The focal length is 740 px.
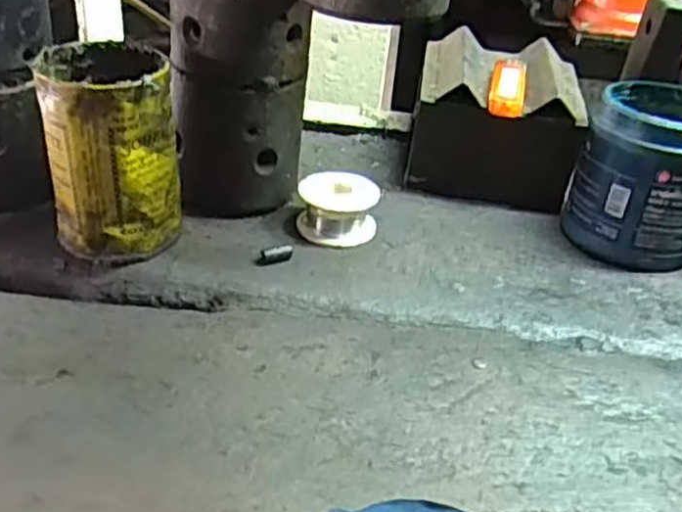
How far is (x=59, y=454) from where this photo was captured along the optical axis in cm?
33.3

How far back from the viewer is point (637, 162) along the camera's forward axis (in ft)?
1.513

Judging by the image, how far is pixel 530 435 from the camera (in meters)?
0.359

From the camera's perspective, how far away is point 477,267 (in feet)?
1.565

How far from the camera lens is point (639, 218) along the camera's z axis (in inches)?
18.73

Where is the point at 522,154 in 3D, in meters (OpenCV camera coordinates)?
(0.130, -0.073, 0.529)

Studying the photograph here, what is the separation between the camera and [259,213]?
20.13 inches

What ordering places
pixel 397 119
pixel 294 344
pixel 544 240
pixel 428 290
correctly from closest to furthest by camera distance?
pixel 294 344 → pixel 428 290 → pixel 544 240 → pixel 397 119

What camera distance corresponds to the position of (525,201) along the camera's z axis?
0.548m

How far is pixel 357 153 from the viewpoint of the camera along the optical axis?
0.611 meters

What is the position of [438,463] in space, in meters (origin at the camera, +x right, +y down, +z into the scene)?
(0.046, 0.097, 0.343)

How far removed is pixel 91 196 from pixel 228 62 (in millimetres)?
114

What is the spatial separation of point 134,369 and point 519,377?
0.203m

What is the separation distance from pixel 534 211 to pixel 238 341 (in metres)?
0.265

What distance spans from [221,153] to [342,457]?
226 mm

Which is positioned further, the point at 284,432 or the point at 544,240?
the point at 544,240

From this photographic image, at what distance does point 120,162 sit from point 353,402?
18.7 cm

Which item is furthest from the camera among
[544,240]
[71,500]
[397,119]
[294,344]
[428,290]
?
[397,119]

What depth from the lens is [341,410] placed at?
1.200ft

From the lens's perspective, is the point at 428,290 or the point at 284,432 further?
the point at 428,290

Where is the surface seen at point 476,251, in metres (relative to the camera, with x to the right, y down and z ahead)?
(0.091, -0.003, 0.496)

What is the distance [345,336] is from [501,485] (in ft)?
0.395

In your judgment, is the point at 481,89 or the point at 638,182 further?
the point at 481,89
